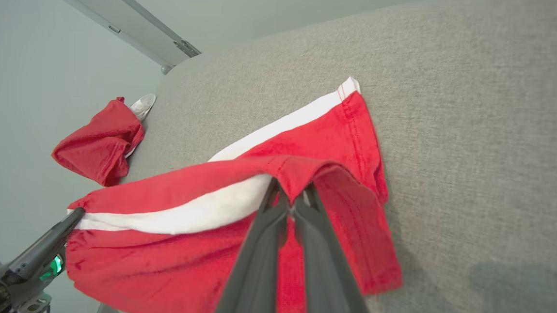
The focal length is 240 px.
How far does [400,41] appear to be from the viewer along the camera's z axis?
22.5 centimetres

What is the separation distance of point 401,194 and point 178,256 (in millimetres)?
180

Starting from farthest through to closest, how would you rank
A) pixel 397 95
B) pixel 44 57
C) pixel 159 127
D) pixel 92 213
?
pixel 44 57, pixel 159 127, pixel 92 213, pixel 397 95

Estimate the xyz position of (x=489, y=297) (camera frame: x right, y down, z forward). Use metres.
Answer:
(0.113, 0.075, 0.121)

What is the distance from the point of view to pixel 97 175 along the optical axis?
0.450m

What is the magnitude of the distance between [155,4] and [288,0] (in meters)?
0.531

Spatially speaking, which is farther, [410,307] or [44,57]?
[44,57]

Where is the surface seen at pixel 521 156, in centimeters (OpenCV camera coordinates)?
(14.6, 0.0, 13.6)

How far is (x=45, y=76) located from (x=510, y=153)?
1.089 metres

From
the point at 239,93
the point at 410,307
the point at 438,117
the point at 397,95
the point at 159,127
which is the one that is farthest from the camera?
the point at 159,127

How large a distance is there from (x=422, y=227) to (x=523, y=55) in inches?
5.64

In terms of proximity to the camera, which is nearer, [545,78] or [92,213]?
[545,78]

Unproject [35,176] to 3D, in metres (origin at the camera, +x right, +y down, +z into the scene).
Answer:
(-0.774, 0.063, 0.741)

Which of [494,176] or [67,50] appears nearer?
[494,176]

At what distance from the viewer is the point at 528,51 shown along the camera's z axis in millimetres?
159

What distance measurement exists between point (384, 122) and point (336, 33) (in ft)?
0.500

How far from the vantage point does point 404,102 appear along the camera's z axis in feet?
0.632

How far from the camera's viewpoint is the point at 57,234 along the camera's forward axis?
245 millimetres

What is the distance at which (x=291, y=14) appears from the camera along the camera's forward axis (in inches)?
25.35

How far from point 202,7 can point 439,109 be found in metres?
0.815

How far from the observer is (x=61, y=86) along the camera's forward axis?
767 mm

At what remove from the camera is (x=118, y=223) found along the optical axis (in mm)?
225

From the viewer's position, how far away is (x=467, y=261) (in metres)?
0.132
